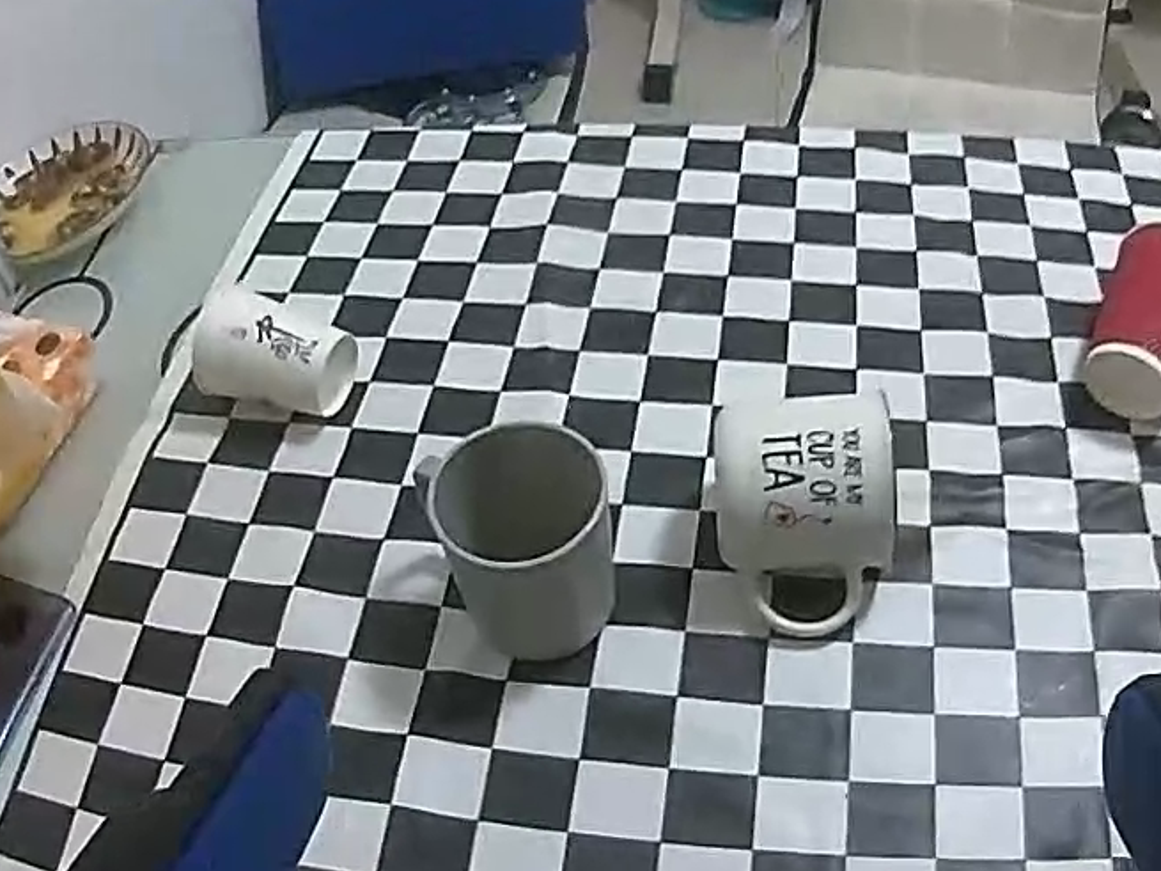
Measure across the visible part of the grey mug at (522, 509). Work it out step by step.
Real size: about 11.9 cm
Endpoints: (487, 428), (582, 646)
Apparent size = sqrt((582 - 487)^2 + (646 - 428)^2) = 238 px
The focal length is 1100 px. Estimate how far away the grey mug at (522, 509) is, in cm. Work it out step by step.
Depth = focal length * real size / apparent size = 1100 * 11.9 / 238 = 55.0 cm
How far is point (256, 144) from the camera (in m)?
0.88
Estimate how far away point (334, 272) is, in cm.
76.0
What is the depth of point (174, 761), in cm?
50.7
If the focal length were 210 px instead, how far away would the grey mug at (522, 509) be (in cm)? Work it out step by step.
Depth = focal length * real size / apparent size = 210 * 11.9 / 238 = 10.5 cm
